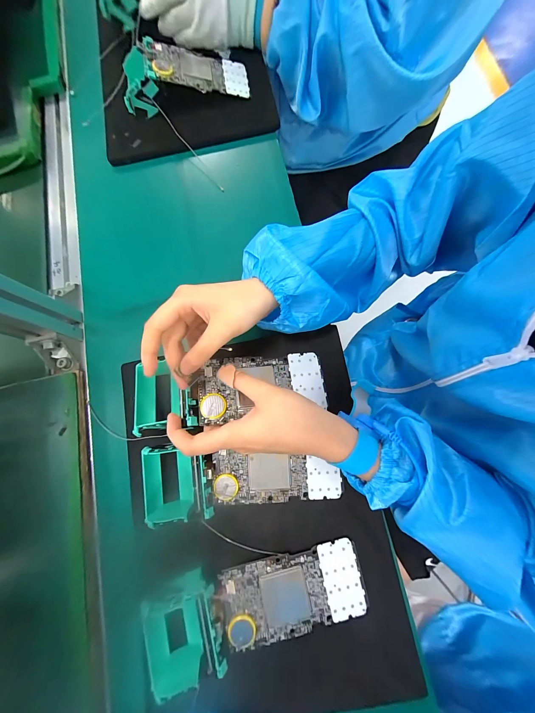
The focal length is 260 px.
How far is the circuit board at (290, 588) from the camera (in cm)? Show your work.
Edge pixels: (217, 614), (361, 574)
Real span ≈ 13.8 cm
Span in pixels = sqrt((361 - 217)^2 + (614 - 574)^2) = 149 px
Distance from the camera = focal length * real span / span in pixels = 260 * 13.8 / 149 = 24.1 cm
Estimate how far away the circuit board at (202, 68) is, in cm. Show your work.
Edge pixels: (144, 55), (248, 83)
Real span ≈ 14.6 cm
Span in pixels = sqrt((248 - 144)^2 + (83 - 55)^2) = 108 px
Distance from the camera = focal length * real span / span in pixels = 260 * 14.6 / 108 = 35.1 cm
